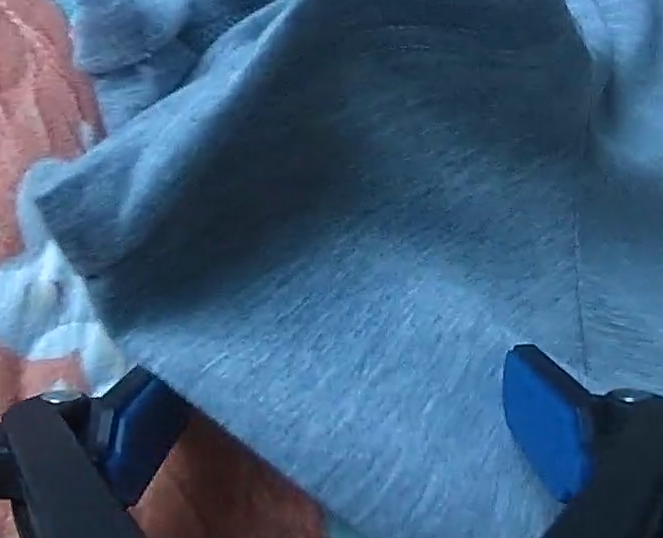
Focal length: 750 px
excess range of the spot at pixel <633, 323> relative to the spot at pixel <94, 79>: 29 mm.
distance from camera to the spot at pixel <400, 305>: 158 mm.
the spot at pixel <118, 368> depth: 162 mm.
